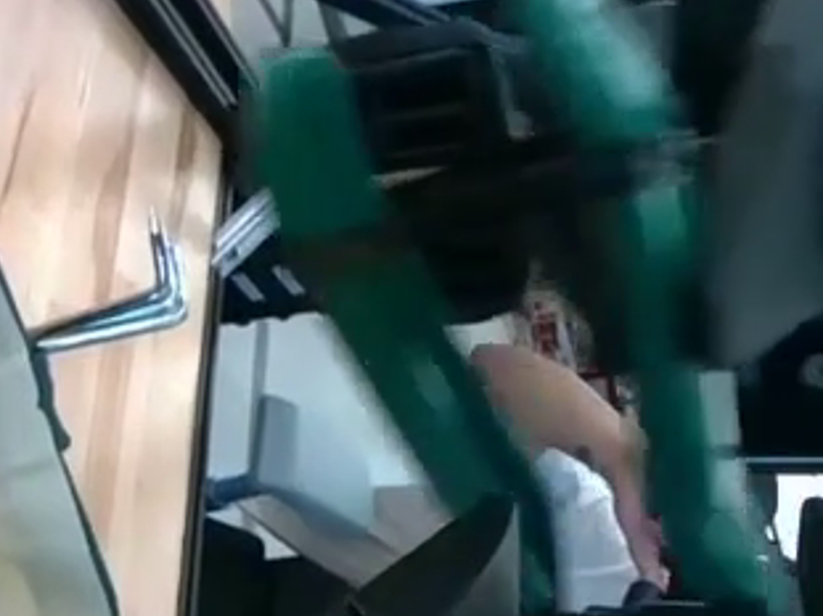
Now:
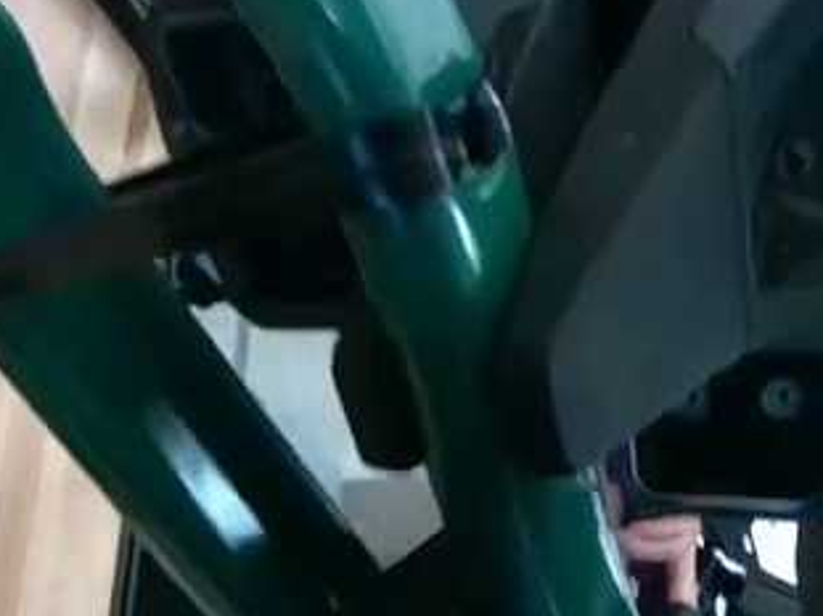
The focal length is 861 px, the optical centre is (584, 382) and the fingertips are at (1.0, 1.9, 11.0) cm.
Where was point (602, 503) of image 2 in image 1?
[722, 419]
